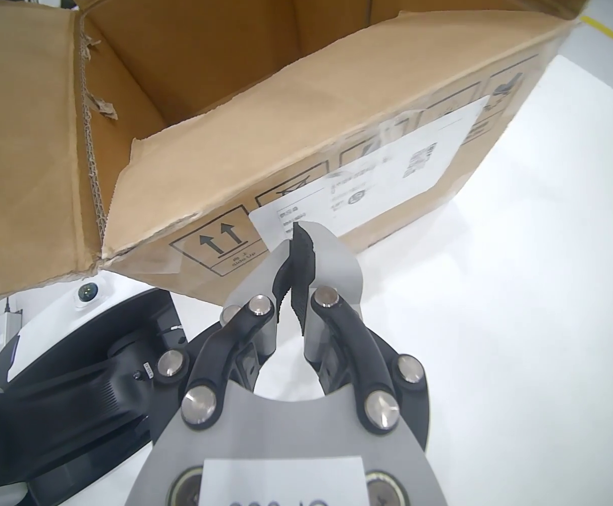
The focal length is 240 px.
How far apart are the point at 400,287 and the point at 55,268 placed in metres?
0.223

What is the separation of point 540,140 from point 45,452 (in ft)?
3.067

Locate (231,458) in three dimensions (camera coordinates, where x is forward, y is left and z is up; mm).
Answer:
(49, 16, -44)

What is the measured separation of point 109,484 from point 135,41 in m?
0.737

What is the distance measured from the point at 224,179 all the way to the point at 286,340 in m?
0.161

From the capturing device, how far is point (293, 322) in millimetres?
219

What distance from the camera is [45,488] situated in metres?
0.460

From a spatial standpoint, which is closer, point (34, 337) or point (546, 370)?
point (546, 370)

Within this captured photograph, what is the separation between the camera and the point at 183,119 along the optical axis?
34.0 cm

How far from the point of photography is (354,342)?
73 millimetres

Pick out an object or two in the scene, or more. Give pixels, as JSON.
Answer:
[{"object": "white paper label", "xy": [385, 181]}]

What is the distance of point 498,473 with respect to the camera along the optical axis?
6.55 inches

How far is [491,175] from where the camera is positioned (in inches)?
9.48

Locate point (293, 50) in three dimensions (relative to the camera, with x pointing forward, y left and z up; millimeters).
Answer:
(337, 20, 299)

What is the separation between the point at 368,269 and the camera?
0.227 meters

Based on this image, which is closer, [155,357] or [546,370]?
[546,370]

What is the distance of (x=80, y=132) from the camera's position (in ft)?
0.366

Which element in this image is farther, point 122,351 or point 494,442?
point 122,351
